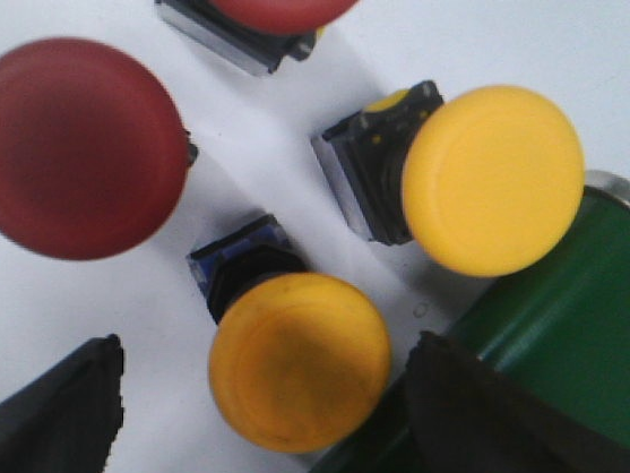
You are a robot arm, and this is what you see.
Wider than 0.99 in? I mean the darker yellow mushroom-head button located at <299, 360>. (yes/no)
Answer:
Yes.
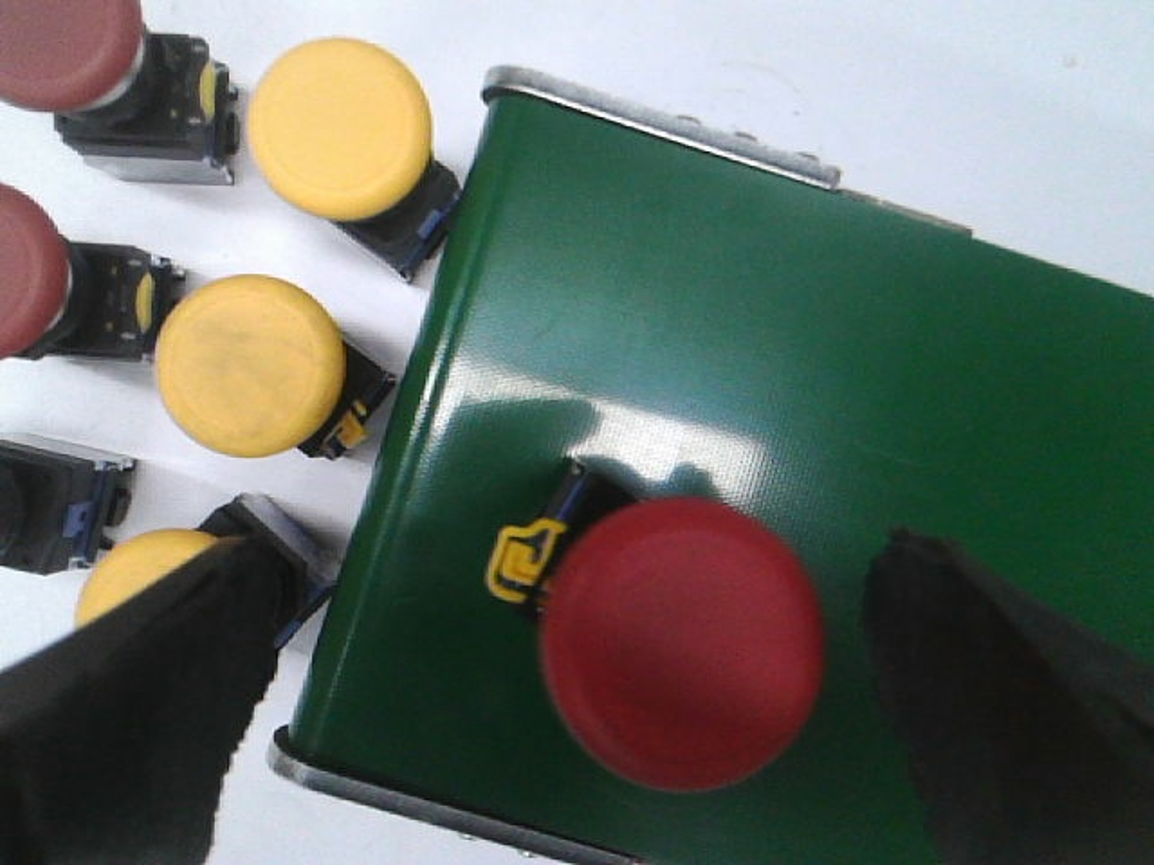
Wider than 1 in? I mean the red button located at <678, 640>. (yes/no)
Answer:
Yes.
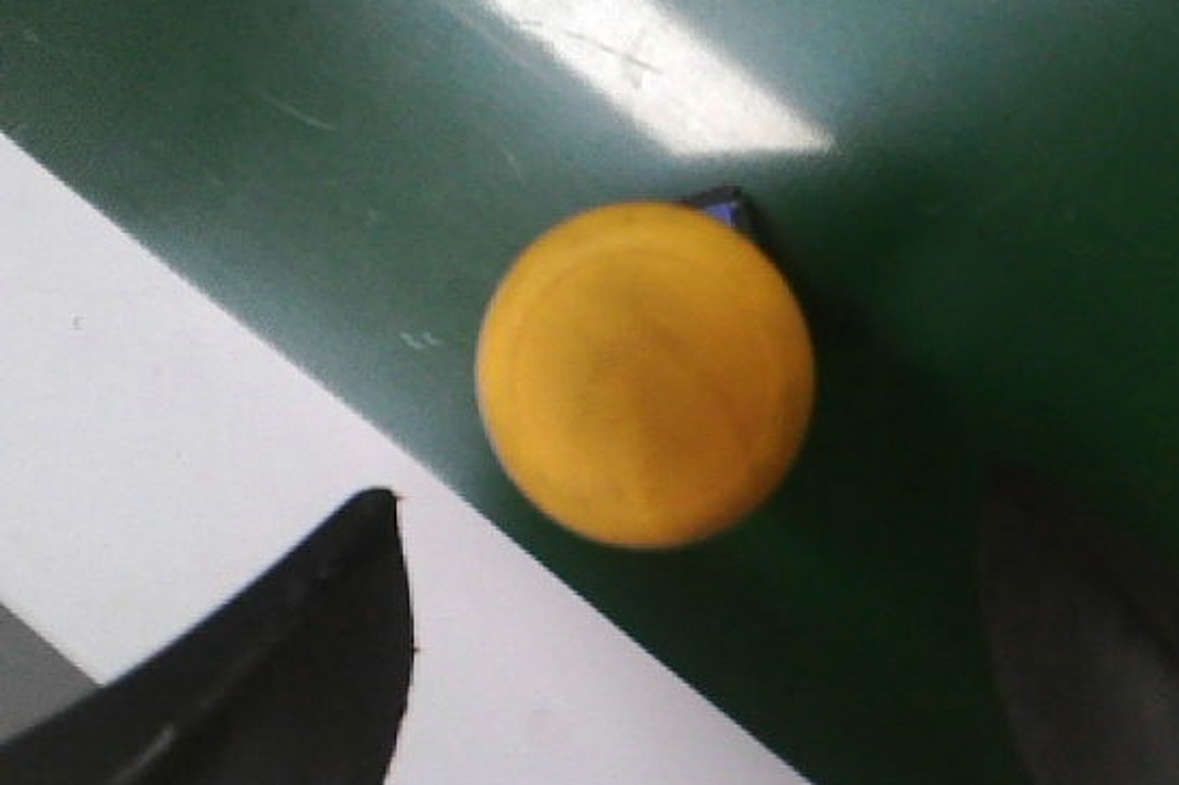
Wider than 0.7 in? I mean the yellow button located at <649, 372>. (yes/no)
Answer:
Yes.
